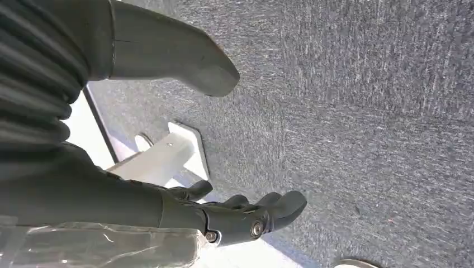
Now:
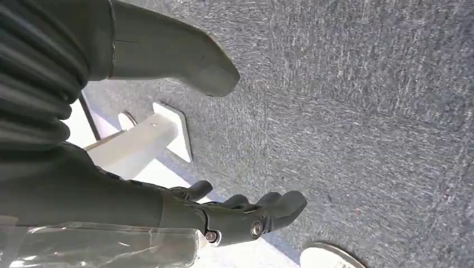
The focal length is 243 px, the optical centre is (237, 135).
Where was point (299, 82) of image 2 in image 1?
[315, 90]
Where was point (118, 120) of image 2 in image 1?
[135, 142]
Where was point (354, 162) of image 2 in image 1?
[381, 169]
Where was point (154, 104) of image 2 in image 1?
[169, 123]
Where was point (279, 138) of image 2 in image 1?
[298, 149]
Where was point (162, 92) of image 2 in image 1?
[177, 112]
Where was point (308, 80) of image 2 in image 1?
[324, 87]
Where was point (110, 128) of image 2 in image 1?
[128, 150]
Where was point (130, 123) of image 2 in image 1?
[147, 144]
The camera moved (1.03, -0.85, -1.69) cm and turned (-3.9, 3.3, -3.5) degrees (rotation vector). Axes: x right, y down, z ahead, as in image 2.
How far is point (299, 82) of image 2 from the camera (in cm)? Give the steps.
Same point in image 1: (315, 90)
Lens distortion: small
Corrected for the turn = (315, 90) rotated by (3.9, -3.3, 3.5) degrees = (304, 78)
Parallax in x = 304 - 299 = 5 px, too small to triangulate
Estimated depth: about 72.8 cm
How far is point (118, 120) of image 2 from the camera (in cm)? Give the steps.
Same point in image 1: (135, 142)
Lens distortion: small
Corrected for the turn = (135, 142) rotated by (3.9, -3.3, 3.5) degrees = (118, 119)
Parallax in y = 119 - 120 = -1 px, too small to triangulate
Estimated depth: about 219.5 cm
